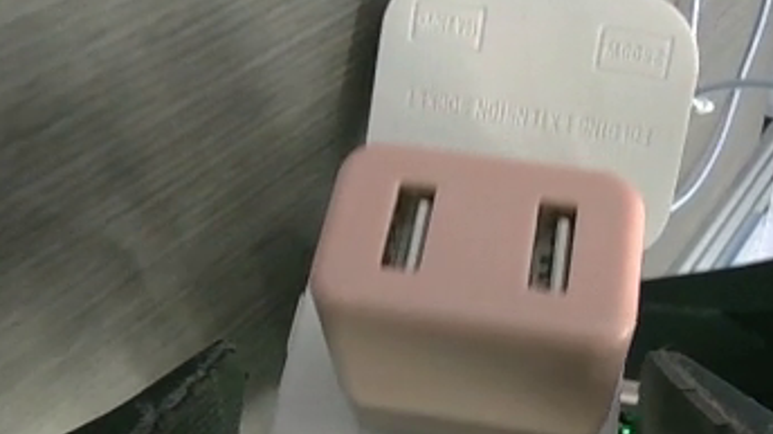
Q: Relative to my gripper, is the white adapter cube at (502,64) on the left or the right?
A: right
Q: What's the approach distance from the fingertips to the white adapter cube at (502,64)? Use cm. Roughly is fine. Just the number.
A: 6
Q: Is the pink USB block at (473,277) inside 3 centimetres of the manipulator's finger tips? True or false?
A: false
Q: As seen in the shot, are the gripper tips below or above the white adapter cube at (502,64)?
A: below
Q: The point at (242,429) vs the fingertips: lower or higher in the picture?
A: lower
